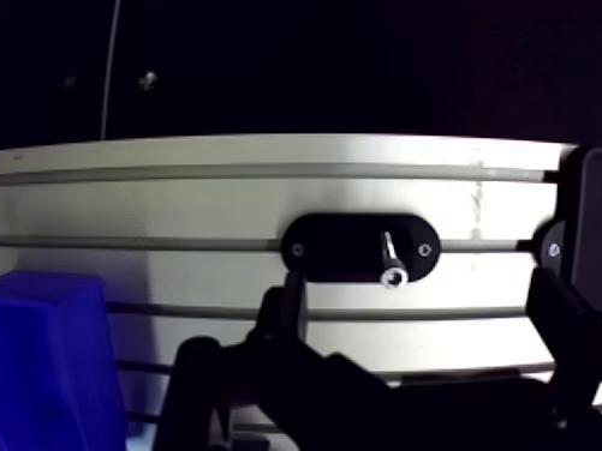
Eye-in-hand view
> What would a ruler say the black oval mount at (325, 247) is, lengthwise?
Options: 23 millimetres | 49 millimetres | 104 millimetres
104 millimetres
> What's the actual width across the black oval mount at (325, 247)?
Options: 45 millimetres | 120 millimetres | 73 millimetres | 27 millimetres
45 millimetres
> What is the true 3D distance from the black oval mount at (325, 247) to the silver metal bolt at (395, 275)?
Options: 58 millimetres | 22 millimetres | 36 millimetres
58 millimetres
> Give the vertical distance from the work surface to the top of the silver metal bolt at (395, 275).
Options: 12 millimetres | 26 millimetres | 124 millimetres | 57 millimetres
57 millimetres
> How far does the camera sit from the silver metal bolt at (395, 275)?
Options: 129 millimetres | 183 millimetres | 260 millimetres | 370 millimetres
260 millimetres
